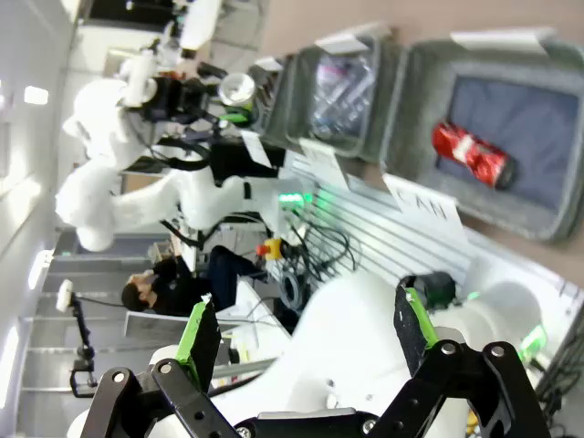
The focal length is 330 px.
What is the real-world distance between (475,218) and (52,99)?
568.0cm

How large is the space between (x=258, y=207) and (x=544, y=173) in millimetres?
856

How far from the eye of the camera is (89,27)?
433.6cm

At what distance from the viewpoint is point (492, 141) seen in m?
0.41

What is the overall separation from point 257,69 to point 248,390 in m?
0.94

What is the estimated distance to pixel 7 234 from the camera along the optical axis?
260.8 cm

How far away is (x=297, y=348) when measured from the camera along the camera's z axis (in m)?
0.33

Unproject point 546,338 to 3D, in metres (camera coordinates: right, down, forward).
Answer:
(0.421, 0.187, 0.414)

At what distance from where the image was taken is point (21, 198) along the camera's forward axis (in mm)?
3039

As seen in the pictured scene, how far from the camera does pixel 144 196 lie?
0.90 m

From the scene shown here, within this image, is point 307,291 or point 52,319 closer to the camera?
point 307,291

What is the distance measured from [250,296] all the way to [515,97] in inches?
41.53

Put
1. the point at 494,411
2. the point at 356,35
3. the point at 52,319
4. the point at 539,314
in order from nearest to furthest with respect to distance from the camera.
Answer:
1. the point at 494,411
2. the point at 539,314
3. the point at 356,35
4. the point at 52,319

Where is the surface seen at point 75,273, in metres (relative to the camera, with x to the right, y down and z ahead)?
(-3.248, 0.718, 4.233)

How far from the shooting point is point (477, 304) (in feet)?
1.37

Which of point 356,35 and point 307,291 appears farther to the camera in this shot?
point 307,291

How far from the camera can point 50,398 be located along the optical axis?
205.6 cm

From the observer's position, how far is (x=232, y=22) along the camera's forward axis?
2456 millimetres

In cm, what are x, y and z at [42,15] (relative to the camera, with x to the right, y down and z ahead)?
(-301.3, -254.2, 257.8)

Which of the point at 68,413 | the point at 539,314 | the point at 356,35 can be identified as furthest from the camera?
the point at 68,413

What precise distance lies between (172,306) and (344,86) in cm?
200.3

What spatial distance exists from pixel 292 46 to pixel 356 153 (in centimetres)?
57.1

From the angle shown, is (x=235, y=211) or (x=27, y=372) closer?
(x=235, y=211)
